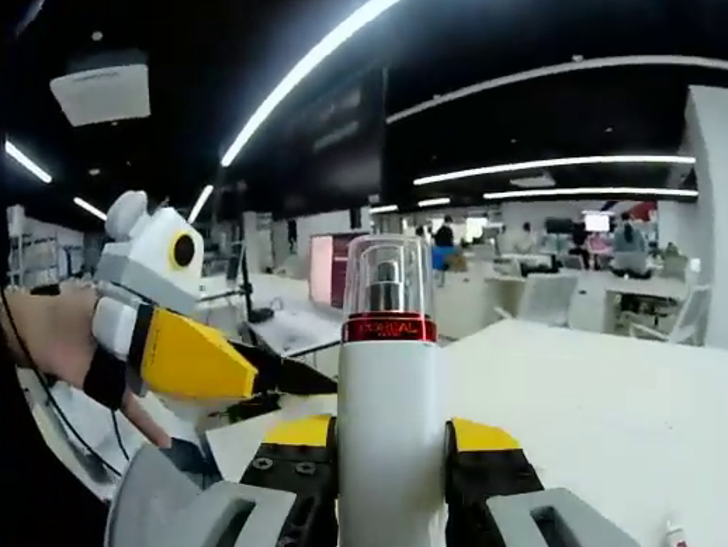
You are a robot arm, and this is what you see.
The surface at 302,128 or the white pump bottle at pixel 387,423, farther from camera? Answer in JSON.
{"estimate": "surface at 302,128"}
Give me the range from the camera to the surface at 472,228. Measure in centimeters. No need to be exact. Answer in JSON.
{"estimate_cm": 567}
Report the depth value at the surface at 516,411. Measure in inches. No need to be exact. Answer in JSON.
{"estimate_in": 20}
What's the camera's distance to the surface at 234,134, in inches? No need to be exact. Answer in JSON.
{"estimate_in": 132}
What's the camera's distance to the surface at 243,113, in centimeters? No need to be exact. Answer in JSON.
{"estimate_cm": 292}
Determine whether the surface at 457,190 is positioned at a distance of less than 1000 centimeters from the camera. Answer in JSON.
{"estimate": true}
